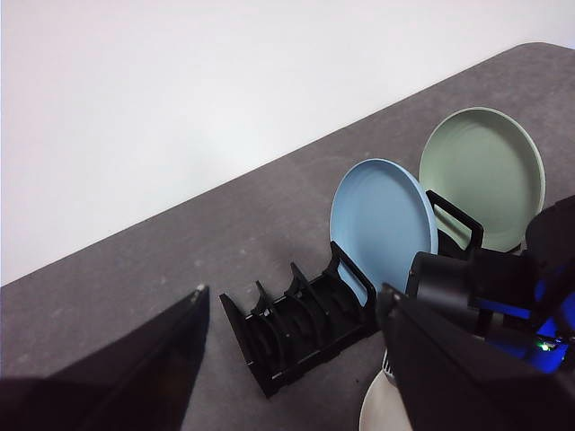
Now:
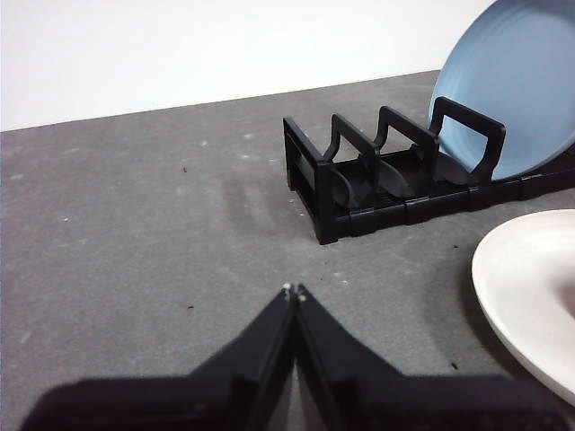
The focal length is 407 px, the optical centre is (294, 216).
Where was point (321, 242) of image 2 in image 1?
[266, 397]
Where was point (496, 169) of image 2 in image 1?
hidden
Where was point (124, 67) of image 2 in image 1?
[76, 212]
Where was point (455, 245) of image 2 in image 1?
[357, 379]
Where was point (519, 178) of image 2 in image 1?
hidden
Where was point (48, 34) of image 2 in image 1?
[3, 210]
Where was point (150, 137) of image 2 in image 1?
[117, 281]
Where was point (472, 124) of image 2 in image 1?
[356, 274]
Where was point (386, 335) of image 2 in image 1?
out of view
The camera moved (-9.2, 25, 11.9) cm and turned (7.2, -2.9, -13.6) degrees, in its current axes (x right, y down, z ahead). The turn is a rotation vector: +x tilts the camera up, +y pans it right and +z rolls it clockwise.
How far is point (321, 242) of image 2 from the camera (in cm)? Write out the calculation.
Match in image 1: (266, 397)
Lens distortion: small
Without the rotation = (266, 397) rotated by (-7.2, 2.9, 13.6) degrees = (235, 450)
Parallax in y = 450 - 242 = 208 px
Pixels from centre = 450 - 216 = 234 px
Depth = (focal length · move down - pixels from centre · move ahead) / parallax = (407 · 25 - 234 · 11.9) / 208 = (10175 - 2784.6) / 208 = 7390.4 / 208 = 35.5 cm
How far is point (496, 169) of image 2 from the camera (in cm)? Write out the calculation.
Match in image 1: hidden, so can't triangulate
Depth ≈ 38.7 cm
